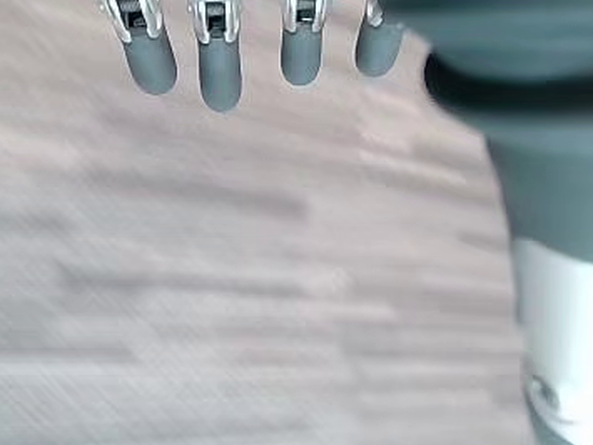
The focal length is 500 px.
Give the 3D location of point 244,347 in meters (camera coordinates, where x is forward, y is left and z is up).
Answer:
(0.682, 0.071, -0.163)

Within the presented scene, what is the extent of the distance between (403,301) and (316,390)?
20.4 cm

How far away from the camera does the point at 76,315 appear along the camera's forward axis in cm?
53.6

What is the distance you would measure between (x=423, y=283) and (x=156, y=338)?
0.466 meters

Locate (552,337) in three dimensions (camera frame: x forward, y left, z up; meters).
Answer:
(0.079, -0.036, -0.016)

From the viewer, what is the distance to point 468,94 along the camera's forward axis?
62 mm

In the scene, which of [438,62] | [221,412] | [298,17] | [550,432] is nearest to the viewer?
[438,62]

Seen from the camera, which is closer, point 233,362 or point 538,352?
point 538,352

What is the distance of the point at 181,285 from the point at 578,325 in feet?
1.874

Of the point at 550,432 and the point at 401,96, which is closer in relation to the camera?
the point at 550,432

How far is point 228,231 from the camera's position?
0.644 meters

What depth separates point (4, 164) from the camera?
46.9 cm

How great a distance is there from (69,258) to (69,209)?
53mm

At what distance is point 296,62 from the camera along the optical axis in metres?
0.184

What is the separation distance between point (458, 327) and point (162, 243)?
1.912 feet

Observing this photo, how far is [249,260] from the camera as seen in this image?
0.671 m

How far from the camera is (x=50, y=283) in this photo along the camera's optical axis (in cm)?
51.4

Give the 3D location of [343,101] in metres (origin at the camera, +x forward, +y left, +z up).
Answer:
(0.734, -0.068, 0.179)

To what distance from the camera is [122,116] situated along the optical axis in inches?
21.15

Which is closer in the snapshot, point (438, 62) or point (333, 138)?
point (438, 62)

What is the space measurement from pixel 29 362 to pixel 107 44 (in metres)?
0.347

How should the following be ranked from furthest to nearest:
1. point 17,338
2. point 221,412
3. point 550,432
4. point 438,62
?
point 221,412, point 17,338, point 550,432, point 438,62

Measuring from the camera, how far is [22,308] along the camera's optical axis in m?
0.501
